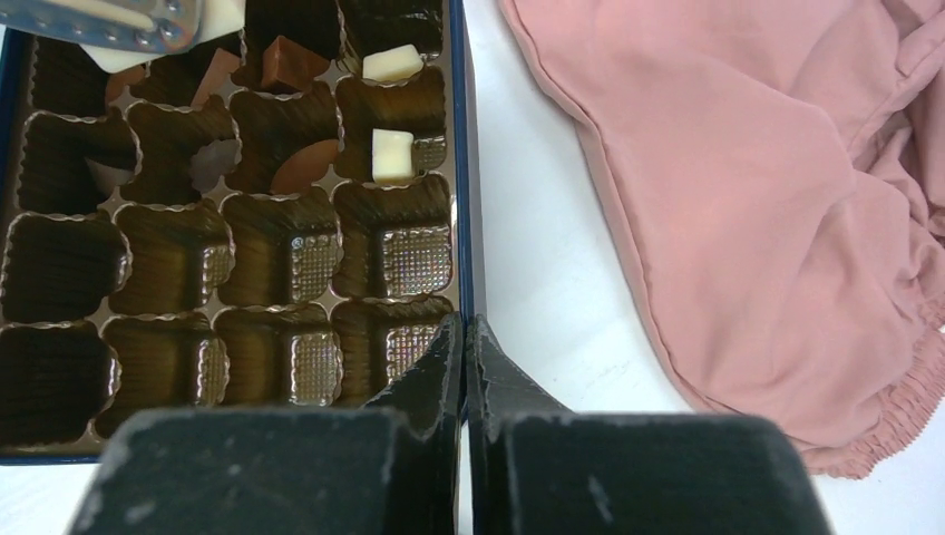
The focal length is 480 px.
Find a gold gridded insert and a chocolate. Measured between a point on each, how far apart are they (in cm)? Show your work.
Gold gridded insert: at (224, 295), depth ≈ 18.1 cm
Chocolate: at (293, 64), depth ≈ 19.6 cm
Gap in the image plane ≈ 9.6 cm
Depth gap = 19.6 - 18.1 = 1.5 cm
Distance = √(gap in the image plane² + depth gap²) = √(9.6² + 1.5²) = 9.7 cm
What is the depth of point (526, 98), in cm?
31.5
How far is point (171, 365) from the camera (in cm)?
19.6
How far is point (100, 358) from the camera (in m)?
0.19
